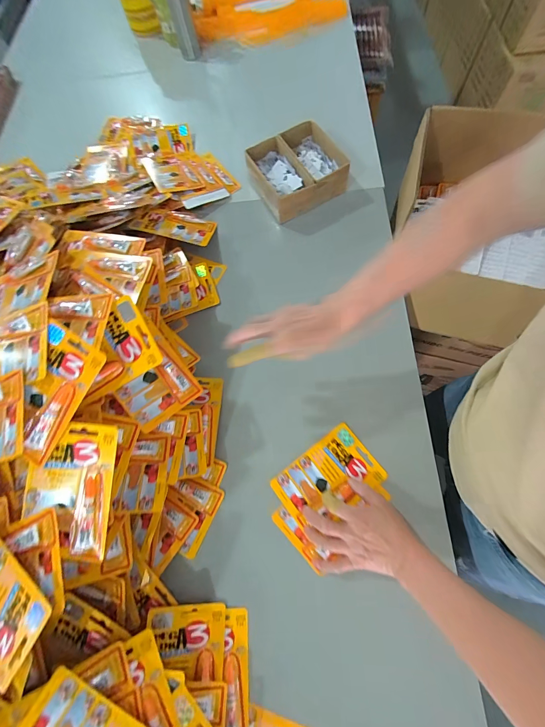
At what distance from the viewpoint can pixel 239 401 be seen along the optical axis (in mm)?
545

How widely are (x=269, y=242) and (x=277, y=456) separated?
44.6 cm

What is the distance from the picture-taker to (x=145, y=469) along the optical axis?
43.9cm

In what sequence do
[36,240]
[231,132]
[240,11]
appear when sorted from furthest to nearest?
[231,132] → [240,11] → [36,240]

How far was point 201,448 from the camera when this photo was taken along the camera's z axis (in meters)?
0.494

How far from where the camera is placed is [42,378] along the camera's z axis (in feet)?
1.243

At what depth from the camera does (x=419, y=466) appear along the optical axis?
482 millimetres

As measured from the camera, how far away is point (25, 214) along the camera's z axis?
2.085 feet

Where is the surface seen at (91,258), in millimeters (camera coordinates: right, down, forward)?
(-292, -170, 486)

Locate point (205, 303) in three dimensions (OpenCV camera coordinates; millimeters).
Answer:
(-136, -123, 612)

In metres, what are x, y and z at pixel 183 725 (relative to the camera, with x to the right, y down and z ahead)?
(-0.105, 0.426, 0.354)

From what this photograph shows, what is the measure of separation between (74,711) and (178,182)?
0.883 metres

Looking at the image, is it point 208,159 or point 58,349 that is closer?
point 58,349

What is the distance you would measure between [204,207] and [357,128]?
979 mm

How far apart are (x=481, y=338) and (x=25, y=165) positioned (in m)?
1.187

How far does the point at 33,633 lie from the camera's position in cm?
31.5

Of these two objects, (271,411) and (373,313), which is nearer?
(373,313)

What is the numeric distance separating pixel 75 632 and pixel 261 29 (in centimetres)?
143.7

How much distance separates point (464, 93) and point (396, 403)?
1942mm

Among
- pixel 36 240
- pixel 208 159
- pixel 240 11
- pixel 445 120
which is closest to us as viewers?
pixel 36 240

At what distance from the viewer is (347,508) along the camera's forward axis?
436mm

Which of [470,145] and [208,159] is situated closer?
[470,145]

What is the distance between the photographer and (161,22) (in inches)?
35.75
